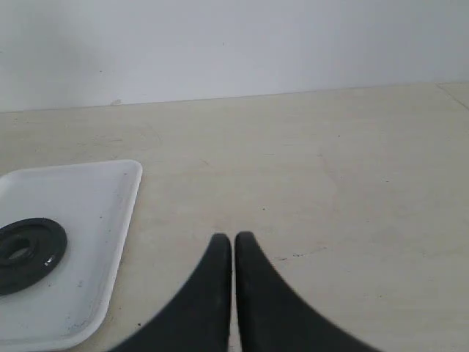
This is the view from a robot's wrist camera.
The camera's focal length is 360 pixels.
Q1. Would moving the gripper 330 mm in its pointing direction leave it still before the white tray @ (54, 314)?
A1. no

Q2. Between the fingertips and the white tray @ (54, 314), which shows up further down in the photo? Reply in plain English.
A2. In the photo, the white tray @ (54, 314) appears further down.

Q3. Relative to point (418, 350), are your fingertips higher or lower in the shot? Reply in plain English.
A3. In the shot, the fingertips appear higher than point (418, 350).

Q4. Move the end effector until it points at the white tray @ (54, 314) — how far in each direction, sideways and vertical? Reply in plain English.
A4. Needs 150 mm left and 160 mm down to point at the white tray @ (54, 314).

